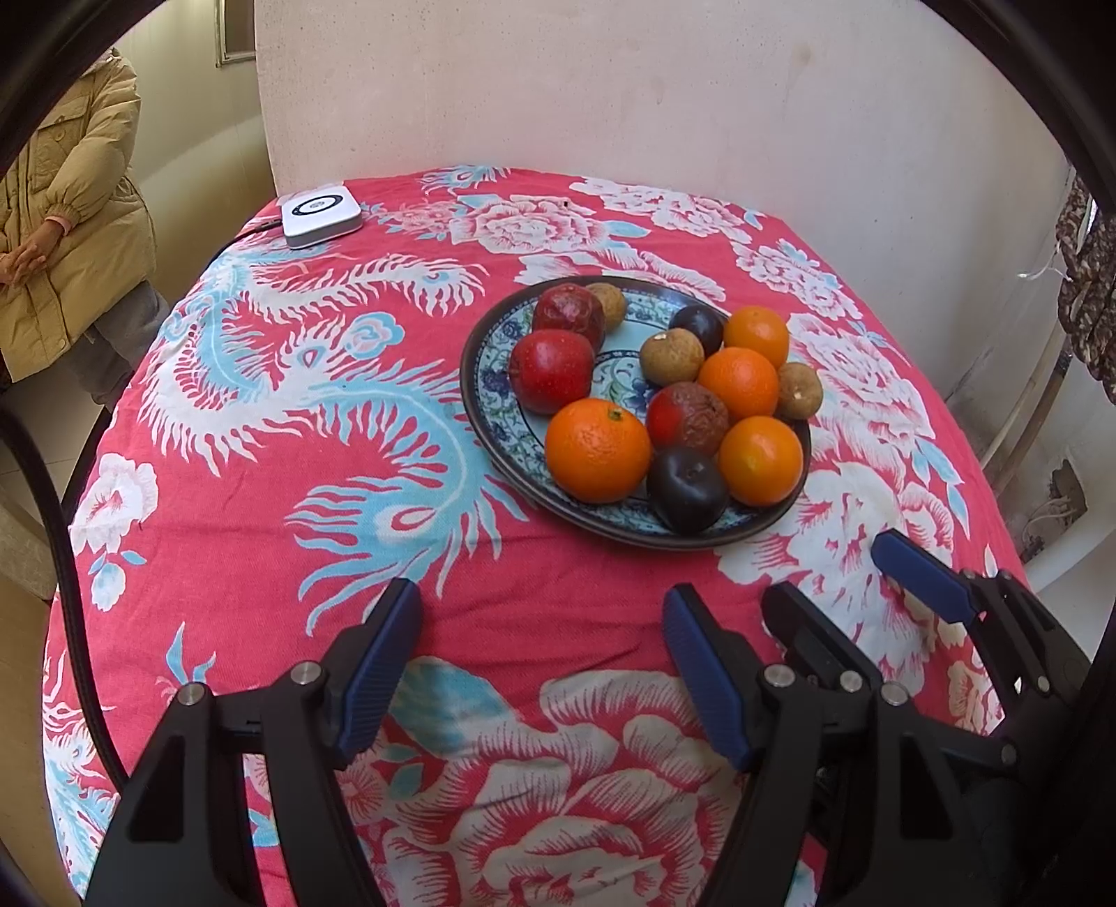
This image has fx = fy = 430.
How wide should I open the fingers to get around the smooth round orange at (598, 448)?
Around 3.3 cm across.

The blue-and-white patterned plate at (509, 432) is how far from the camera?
Estimated at 15.0 cm.

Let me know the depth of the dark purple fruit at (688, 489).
Its depth is about 12.1 cm.

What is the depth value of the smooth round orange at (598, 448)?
Looks like 12.3 cm.

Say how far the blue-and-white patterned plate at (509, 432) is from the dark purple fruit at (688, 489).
Best guess: 6.5 cm.

